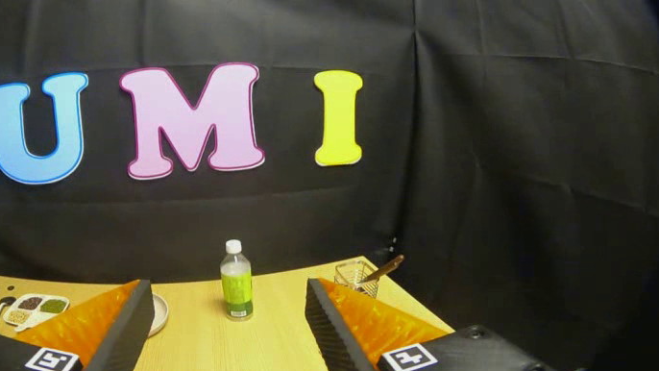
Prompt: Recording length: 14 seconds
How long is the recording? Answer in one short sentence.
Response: The recording is 14 seconds long.

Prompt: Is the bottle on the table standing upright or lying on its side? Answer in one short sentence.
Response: The bottle is standing upright.

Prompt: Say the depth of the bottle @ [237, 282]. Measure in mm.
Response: 570 millimeters

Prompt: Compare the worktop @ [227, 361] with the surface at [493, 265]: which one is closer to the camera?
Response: the worktop @ [227, 361]

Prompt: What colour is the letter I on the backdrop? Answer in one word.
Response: Yellow

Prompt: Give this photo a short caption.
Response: Robot gripper facing a tabletop and wall letters

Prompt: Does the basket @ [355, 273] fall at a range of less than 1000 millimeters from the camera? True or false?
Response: true

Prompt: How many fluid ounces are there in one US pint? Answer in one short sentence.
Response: There are 16 US fluid ounces in one US pint.

